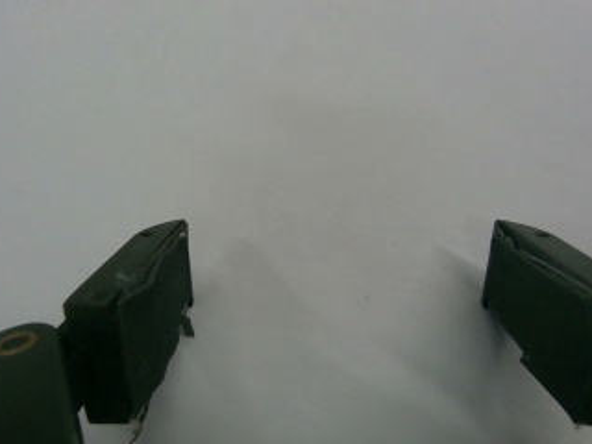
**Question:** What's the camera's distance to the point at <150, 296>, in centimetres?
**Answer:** 7.0

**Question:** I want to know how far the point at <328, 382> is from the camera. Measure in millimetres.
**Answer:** 96

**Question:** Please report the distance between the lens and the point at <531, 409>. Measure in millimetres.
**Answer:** 91

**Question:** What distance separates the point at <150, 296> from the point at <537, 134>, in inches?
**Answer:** 5.0

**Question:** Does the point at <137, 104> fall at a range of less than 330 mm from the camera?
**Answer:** Yes.

